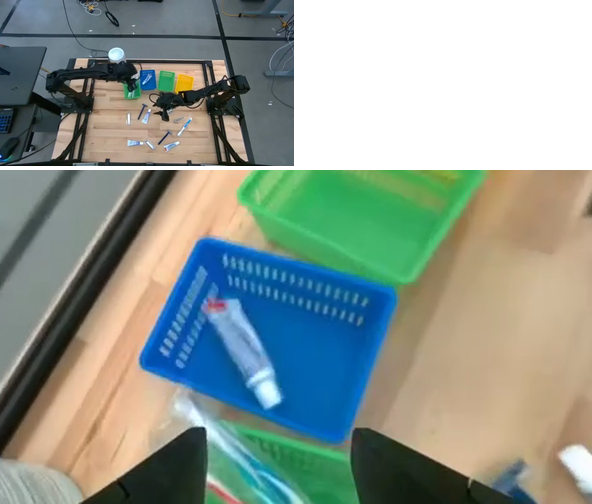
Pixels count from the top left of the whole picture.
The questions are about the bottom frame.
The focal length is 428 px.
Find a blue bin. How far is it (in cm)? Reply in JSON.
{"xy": [331, 364], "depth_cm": 33.3}
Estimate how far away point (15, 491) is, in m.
0.260
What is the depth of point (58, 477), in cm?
33.0
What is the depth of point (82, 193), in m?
1.540
